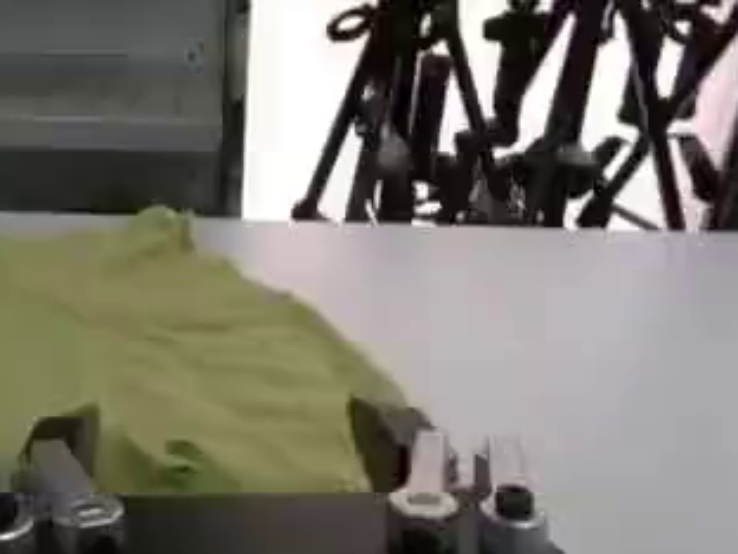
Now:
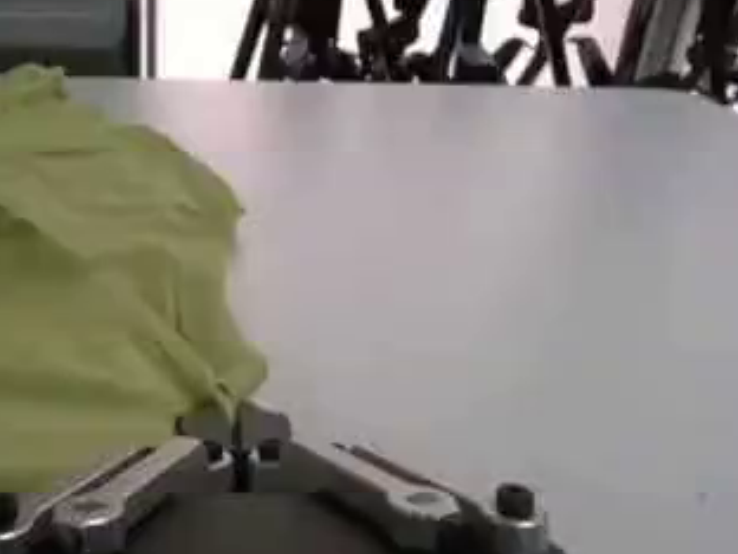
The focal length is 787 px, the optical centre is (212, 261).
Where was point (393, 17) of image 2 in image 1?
[491, 119]
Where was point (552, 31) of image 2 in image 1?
[657, 133]
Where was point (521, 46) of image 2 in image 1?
[620, 144]
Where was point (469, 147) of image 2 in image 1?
[648, 321]
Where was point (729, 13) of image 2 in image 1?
out of view
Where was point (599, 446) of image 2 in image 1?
out of view
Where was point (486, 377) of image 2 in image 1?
out of view
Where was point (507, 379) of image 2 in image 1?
out of view
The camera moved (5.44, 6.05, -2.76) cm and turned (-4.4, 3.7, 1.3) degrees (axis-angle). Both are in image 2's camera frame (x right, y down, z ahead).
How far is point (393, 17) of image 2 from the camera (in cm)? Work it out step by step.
Same point in image 1: (491, 119)
Lens distortion: small
Without the rotation = (491, 119) rotated by (4.4, -3.7, -1.3) degrees = (435, 53)
Disparity in x = 435 - 393 = 42 px
Pixels from centre = 435 - 212 = 223 px
Depth = (focal length * move right - pixels from centre * move ahead) / disparity = (787 * 5.44 - 223 * (-2.76)) / 42 = (4281.28 - (-615.48)) / 42 = 4896.76 / 42 = 116.6 cm
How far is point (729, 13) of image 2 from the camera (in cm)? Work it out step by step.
Same point in image 1: out of view, so can't triangulate
Depth ~ 108.5 cm
